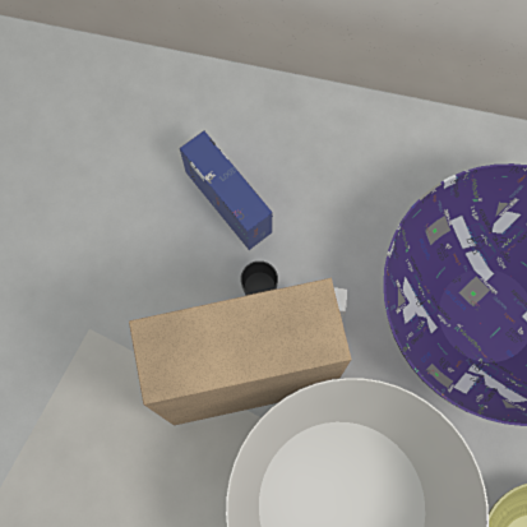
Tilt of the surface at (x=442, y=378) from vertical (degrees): 31°
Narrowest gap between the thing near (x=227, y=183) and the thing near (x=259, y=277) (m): 0.02 metres
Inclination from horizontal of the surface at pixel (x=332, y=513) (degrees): 0°
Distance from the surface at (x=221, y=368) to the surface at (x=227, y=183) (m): 0.25 metres
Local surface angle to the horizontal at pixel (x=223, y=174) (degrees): 0°
